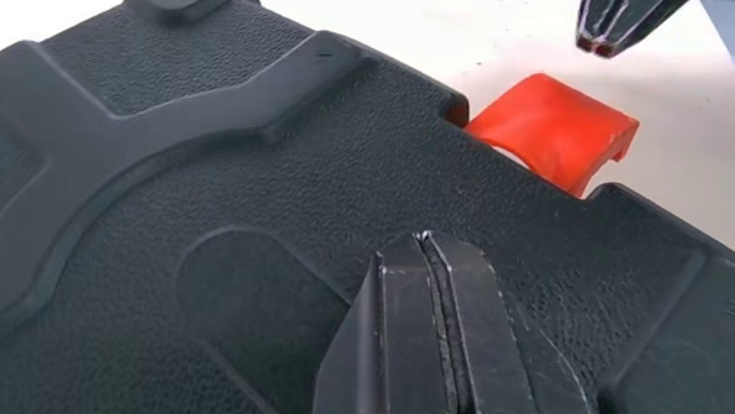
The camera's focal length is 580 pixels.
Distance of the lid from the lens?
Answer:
111 mm.
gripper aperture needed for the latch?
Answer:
28 mm.
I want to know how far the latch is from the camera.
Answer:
125 mm.
